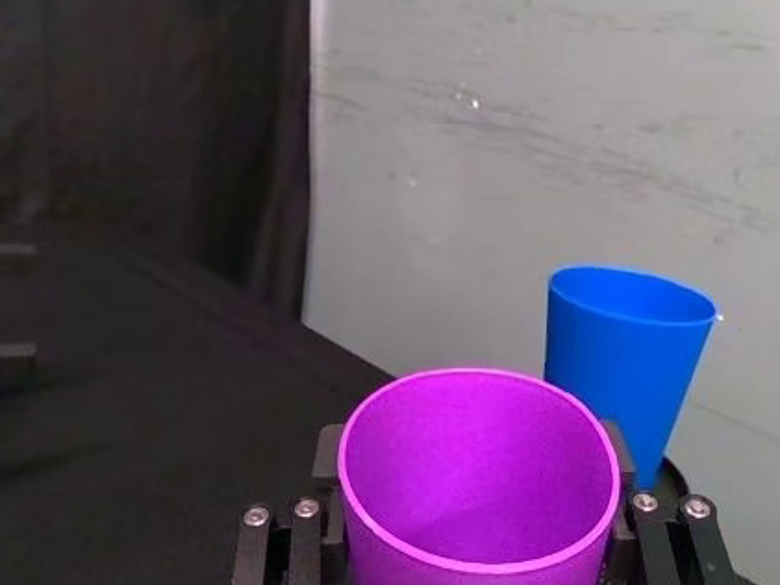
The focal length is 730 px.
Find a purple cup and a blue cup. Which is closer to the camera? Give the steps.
Purple cup: at (477, 472), depth ≈ 16.5 cm
Blue cup: at (629, 330), depth ≈ 25.2 cm
Compare the depths: 16.5 < 25.2
Closer to the camera: purple cup
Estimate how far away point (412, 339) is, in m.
0.974
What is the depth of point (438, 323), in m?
0.935
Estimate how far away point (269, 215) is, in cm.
104.4
